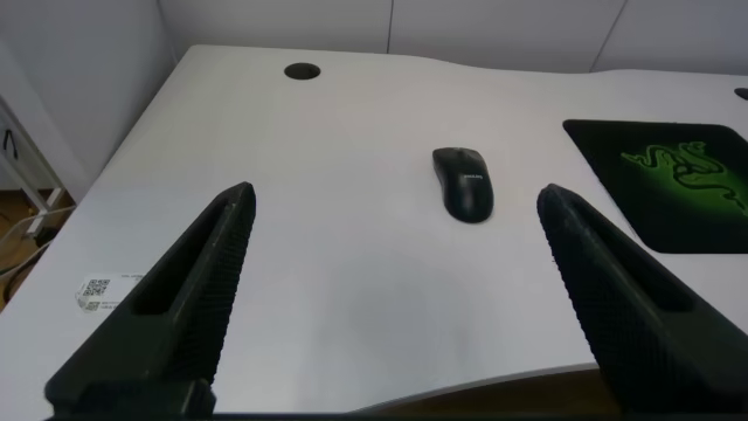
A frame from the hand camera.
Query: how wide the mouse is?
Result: Approximately 2.0 in.
